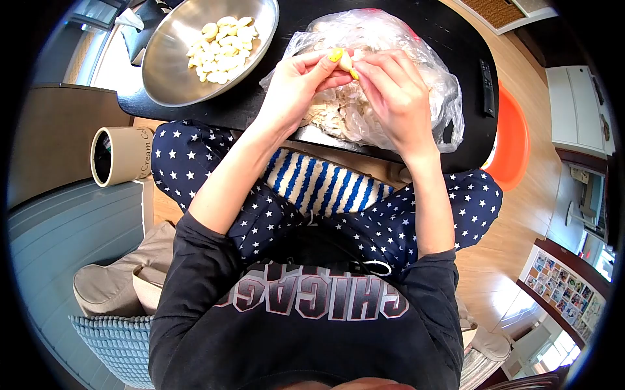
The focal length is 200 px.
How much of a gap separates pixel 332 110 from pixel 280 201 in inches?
8.67

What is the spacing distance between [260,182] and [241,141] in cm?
20.3

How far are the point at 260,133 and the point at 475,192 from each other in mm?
365

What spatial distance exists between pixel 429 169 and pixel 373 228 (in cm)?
25.1

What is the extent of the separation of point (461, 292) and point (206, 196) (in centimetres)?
140.9

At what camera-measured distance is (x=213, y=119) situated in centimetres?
30.4

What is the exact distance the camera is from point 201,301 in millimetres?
196

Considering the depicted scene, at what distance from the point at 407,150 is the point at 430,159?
1.28 inches

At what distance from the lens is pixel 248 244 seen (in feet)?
1.199

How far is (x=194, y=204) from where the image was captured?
0.252 m

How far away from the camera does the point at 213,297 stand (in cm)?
21.4

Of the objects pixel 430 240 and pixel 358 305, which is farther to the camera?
pixel 430 240

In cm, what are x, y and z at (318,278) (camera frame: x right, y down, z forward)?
(0.5, 9.8, 24.5)

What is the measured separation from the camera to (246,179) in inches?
9.39

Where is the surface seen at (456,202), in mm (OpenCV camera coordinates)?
(262, -1, 304)

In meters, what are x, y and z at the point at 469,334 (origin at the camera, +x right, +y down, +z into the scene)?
(0.619, 0.529, 0.484)

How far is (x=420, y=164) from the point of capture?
0.203 metres

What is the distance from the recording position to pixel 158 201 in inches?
30.13

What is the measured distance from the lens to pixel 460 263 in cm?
86.7
